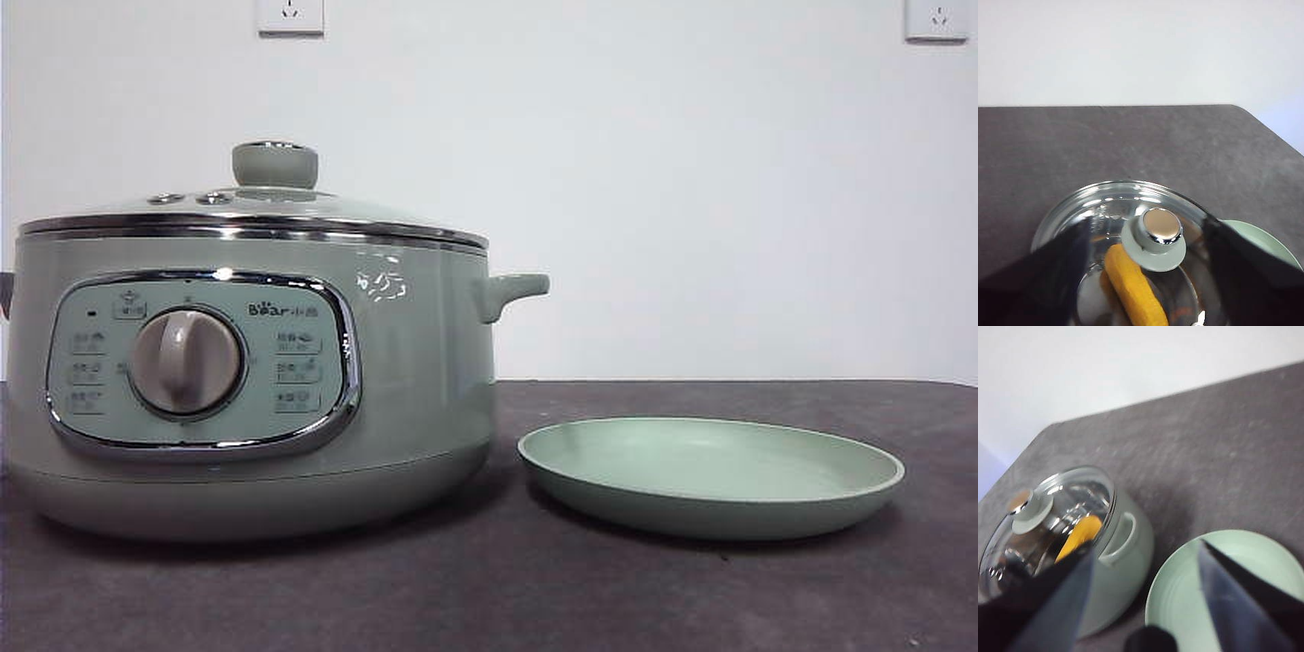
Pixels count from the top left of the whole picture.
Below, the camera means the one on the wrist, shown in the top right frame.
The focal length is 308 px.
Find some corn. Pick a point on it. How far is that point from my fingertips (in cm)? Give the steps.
Where the fingertips would meet: at (1147, 225), depth ≈ 13.3 cm
Corn: at (1133, 289), depth ≈ 32.7 cm
Ahead = object depth - fingertip depth = 32.7 - 13.3 = 19.4 cm
Right of the fingertips ≈ -1.6 cm
Down from the fingertips ≈ 10.7 cm
Straight-line distance = sqrt(ahead^2 + right^2 + down^2) = sqrt(19.4^2 + (-1.6)^2 + 10.7^2) = 22.2 cm
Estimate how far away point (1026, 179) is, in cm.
55.9
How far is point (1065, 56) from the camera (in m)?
0.713
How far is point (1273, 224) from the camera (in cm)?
64.9
